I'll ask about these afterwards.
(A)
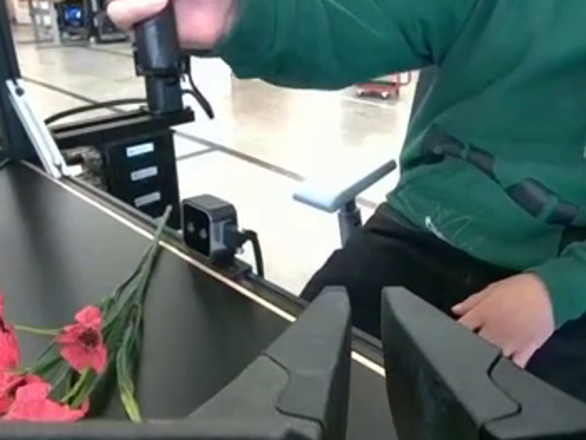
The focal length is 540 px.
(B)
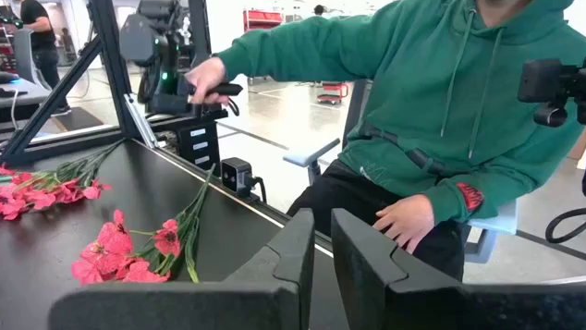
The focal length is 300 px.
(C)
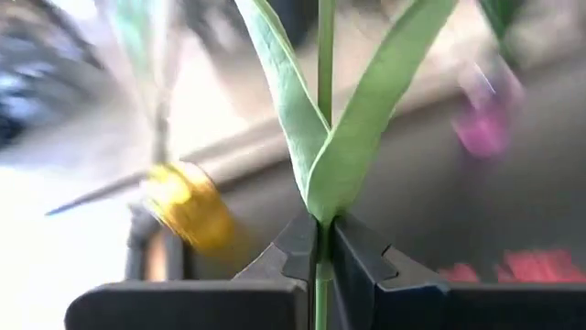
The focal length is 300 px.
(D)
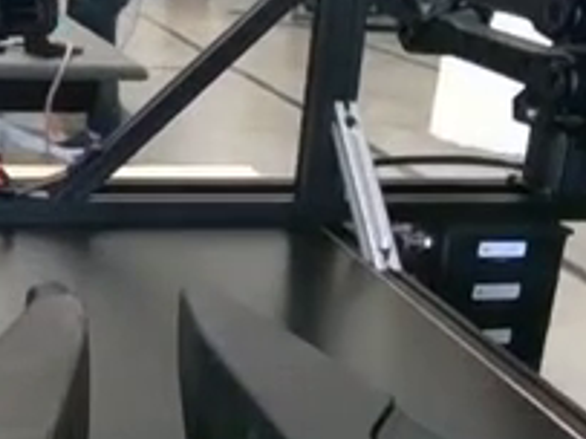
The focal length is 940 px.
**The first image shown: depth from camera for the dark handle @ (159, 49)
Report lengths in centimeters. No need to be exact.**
34

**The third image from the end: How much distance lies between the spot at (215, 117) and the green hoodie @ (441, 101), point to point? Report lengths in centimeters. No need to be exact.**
62

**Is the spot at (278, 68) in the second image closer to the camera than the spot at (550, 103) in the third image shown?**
No.

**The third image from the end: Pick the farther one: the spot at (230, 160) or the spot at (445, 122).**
spot at (445, 122)

